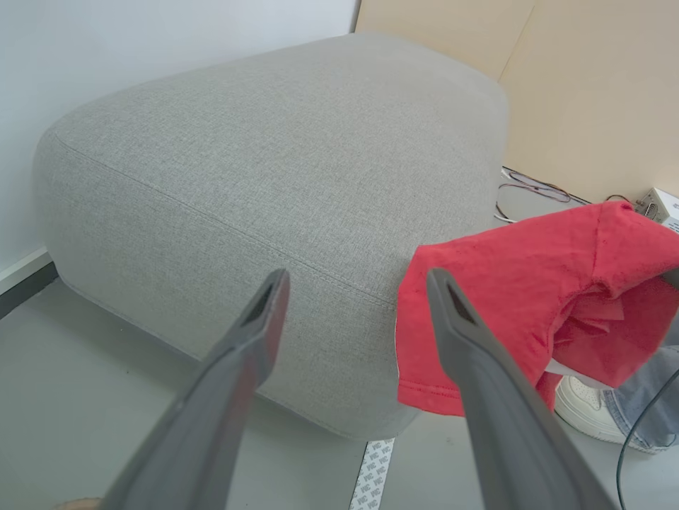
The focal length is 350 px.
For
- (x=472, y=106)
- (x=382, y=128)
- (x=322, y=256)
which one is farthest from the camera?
(x=472, y=106)

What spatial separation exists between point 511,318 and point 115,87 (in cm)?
63.0

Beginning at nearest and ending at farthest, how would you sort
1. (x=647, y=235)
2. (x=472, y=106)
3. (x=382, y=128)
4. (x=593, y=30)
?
1. (x=647, y=235)
2. (x=382, y=128)
3. (x=472, y=106)
4. (x=593, y=30)

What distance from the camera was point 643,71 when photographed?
3.360ft

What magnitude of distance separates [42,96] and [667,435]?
1068 millimetres

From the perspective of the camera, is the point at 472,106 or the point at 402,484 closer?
the point at 402,484

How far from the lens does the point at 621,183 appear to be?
4.110ft

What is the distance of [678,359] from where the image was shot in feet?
1.67

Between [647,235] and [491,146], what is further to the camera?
[491,146]

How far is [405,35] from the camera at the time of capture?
1210 mm

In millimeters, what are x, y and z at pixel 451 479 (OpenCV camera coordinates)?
(166, 333, 503)

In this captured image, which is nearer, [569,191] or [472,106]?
[472,106]

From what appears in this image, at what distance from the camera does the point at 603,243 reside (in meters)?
0.19

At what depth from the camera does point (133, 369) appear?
1.641ft

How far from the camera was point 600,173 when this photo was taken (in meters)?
1.26

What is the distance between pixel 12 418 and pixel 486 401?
1.933 feet

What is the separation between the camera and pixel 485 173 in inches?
20.31

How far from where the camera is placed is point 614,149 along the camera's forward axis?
1.19 meters

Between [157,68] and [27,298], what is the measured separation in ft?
1.40

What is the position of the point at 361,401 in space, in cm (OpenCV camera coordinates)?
(2.3, 15.2, 36.0)

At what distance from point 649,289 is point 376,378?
23.0 cm

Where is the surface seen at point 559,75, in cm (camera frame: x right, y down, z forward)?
(75.9, -61.9, 112.0)

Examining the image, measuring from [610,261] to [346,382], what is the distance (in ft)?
0.83
